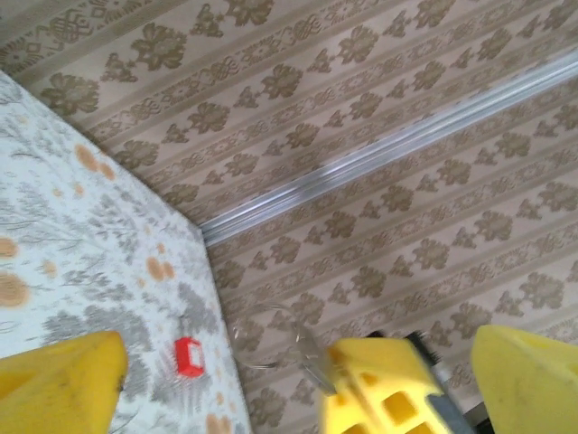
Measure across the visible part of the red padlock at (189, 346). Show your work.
True size ≈ 3.8 cm
Opposite edges: (175, 348), (201, 345)
Size in the image = √((201 - 175)² + (348 - 345)²) = 26 px
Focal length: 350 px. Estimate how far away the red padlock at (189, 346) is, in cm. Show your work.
Depth = focal length × true size / size in the image = 350 × 3.8 / 26 = 51.2 cm
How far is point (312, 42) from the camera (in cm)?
53.8
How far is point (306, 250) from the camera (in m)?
0.77
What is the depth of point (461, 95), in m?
0.76
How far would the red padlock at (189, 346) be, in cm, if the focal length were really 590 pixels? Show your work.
Depth = focal length × true size / size in the image = 590 × 3.8 / 26 = 86.2 cm
